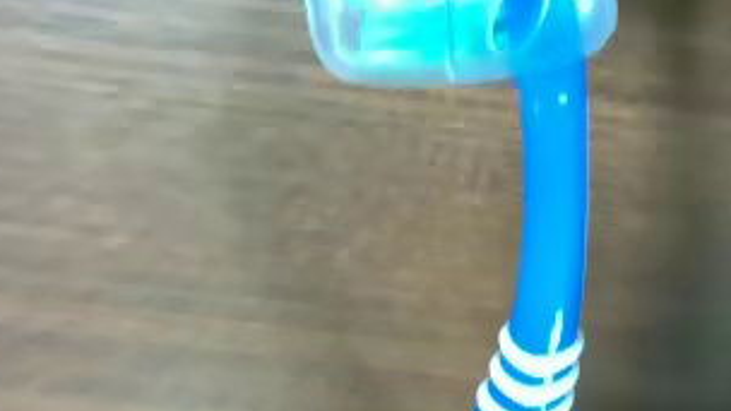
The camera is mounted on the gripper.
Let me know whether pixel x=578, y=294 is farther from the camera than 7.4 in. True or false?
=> false
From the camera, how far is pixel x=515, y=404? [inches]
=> 3.1 in
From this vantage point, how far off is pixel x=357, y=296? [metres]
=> 0.124 m
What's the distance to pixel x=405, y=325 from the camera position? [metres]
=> 0.125 m
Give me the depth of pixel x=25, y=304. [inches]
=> 5.4 in
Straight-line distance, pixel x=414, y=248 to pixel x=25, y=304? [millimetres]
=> 66 mm
